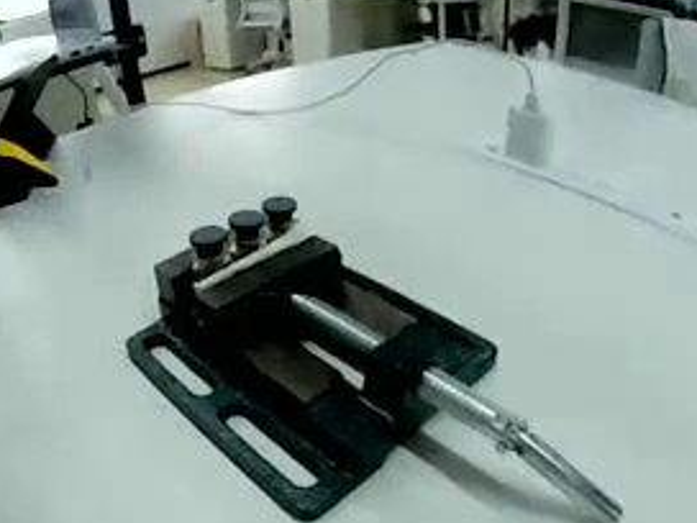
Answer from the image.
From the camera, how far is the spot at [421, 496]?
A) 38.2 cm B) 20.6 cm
B
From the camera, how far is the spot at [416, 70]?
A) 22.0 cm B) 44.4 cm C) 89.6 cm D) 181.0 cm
C
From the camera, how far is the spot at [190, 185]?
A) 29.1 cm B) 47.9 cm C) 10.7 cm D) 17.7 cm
B
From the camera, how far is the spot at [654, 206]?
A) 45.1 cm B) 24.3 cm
A
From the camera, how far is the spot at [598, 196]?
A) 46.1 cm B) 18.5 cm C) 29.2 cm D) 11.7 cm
A
